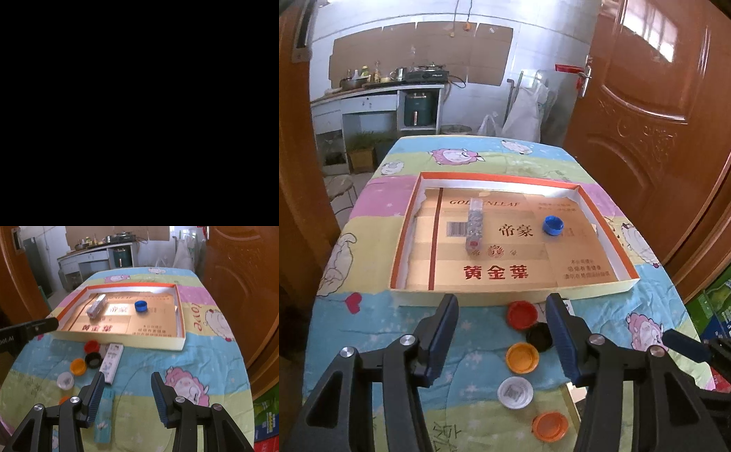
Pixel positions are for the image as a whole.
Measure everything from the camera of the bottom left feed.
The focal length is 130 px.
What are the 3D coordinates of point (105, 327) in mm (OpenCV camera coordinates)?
(-73, -25, 276)

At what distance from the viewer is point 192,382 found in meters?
0.179

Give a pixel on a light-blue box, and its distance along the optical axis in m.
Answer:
(104,417), 0.141 m

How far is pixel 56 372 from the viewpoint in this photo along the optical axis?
0.202 metres

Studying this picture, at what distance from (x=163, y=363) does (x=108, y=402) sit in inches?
4.19

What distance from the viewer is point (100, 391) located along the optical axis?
9.6cm

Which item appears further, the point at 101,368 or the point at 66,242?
the point at 66,242

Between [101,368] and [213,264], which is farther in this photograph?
[213,264]

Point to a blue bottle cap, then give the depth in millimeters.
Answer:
(141, 306), 310 millimeters

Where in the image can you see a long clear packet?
[97,306]

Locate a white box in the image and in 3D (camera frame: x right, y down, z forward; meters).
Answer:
[111, 363], at (-0.044, 0.040, 0.200)

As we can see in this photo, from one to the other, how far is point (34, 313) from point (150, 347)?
363 millimetres

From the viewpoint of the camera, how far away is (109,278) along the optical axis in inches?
20.83

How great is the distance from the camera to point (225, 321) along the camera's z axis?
276 mm

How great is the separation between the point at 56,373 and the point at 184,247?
5.040 ft

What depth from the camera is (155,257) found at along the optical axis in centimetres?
173.5

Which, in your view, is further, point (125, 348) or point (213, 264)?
point (213, 264)

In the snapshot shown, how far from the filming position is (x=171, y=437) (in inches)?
4.96

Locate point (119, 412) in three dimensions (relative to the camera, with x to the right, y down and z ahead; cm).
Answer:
(-2.6, 10.0, 15.5)

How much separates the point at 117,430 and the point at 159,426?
5.5 centimetres

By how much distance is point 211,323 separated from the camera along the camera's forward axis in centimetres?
27.2

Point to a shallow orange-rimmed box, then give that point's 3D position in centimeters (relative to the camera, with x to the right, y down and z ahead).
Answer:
[181,316], at (8.4, -4.6, 24.6)
